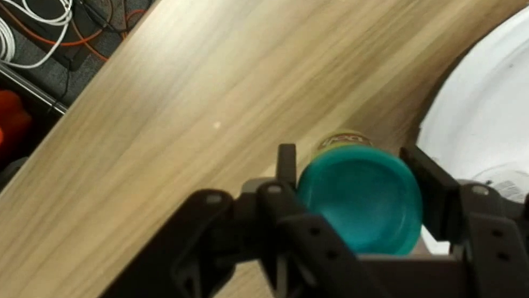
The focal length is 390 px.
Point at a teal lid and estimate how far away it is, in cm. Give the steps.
Pixel: (359, 188)
Opposite edges: (322, 153), (416, 242)
Size in pixels = √((416 − 322)² + (242 − 153)²) = 129 px
Physical size ≈ 4.8 cm
Distance = focal length × physical size / size in pixels = 390 × 4.8 / 129 = 14.5 cm
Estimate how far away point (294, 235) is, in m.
0.095
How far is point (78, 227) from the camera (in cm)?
27.9
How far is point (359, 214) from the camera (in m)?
0.156
